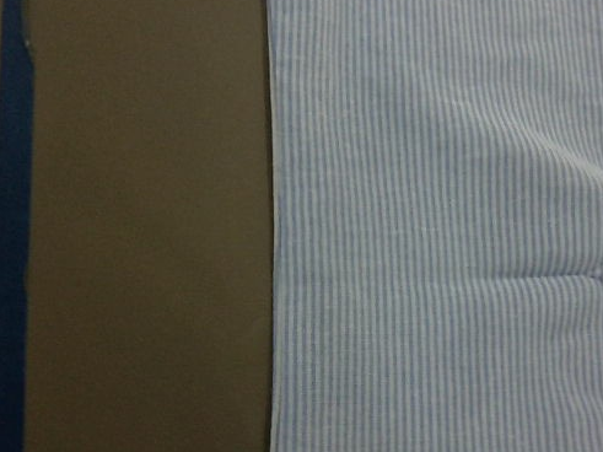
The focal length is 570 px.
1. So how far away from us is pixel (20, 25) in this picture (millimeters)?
Roughly 176 mm from the viewpoint.
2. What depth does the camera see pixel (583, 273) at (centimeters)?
It's about 18.8 cm away.
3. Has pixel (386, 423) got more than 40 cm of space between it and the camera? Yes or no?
no
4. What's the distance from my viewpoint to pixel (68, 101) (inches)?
About 6.9 in from the camera.
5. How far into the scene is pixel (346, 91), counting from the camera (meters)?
It's 0.190 m away.
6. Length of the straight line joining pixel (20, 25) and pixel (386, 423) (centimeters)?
About 16.5 cm apart.
